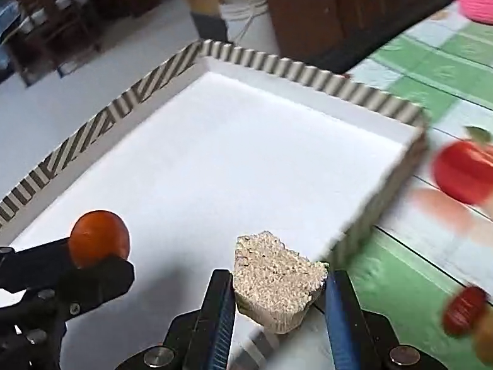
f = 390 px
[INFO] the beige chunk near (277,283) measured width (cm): 2.7
